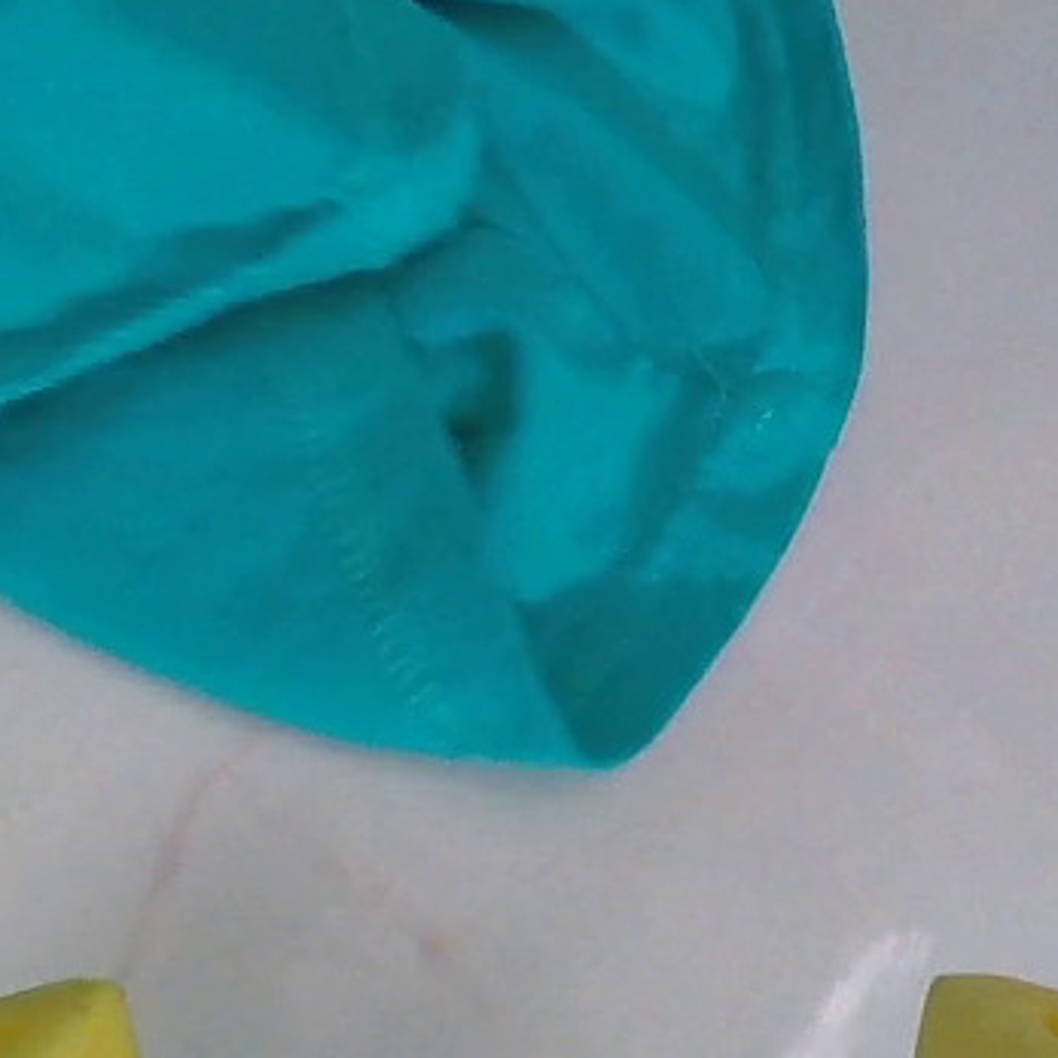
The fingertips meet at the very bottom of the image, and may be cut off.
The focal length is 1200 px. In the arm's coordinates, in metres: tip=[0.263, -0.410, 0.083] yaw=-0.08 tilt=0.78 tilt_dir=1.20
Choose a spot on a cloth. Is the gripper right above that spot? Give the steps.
Cloth: at (318, 272)
Spot straight below the gripper: (401, 1008)
Error right in the picture ≈ -0.015 m
Error up in the picture ≈ 0.092 m
Picture right, in the arm's axes = (cos(yaw), sin(yaw)) = (cos(-0.08), sin(-0.08)) = (0.997, -0.080)
Picture up, in the arm's axes = (-sin(yaw), cos(yaw)) = (0.080, 0.997)
Move = error right · picture right + error up · picture up = -0.015 · (0.997, -0.080) + 0.092 · (0.080, 0.997) = (-0.008, 0.093) m
Target = tip + move = (0.263, -0.410) + (-0.008, 0.093) = (0.255, -0.317) m
Length of the move = √((-0.008)² + 0.093²) = 0.093 m
Lined up (within 0.02 m)? 0.093 ≥ 0.02, so no
